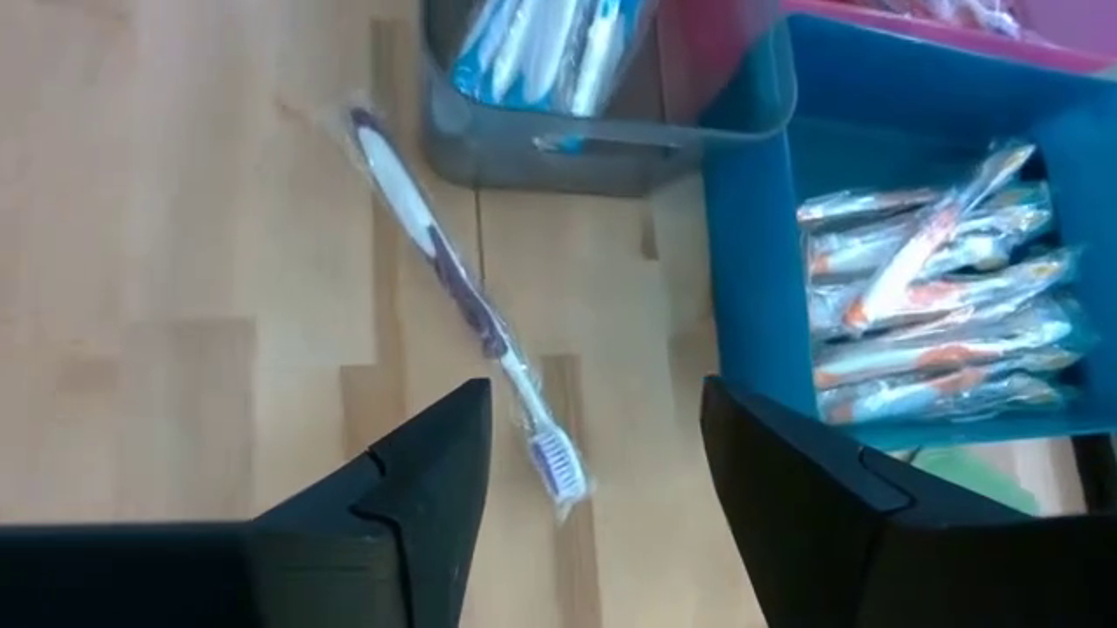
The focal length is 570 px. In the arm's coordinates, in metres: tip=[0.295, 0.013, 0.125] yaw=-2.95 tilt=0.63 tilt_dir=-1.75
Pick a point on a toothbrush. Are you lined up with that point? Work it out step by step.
Toothbrush: pixel (555, 459)
Spot straight below the gripper: (498, 425)
Offset right in the image ≈ 0.023 m
Offset up in the image ≈ -0.014 m
Image right, in the arm's axes = (cos(yaw), sin(yaw)) = (cos(-2.95), sin(-2.95)) = (-0.982, -0.190)
Image up, in the arm's axes = (-sin(yaw), cos(yaw)) = (0.190, -0.982)
Move = offset right * image right + offset up * image up = 0.023 * (-0.982, -0.190) + (-0.014) * (0.190, -0.982) = (-0.025, 0.009) m
Goal = tip + move = (0.295, 0.013) + (-0.025, 0.009) = (0.270, 0.022) m
Distance to move = sqrt((-0.025)^2 + 0.009^2) = 0.027 m
Lined up (within 0.02 m)? 0.027 >= 0.02, so no
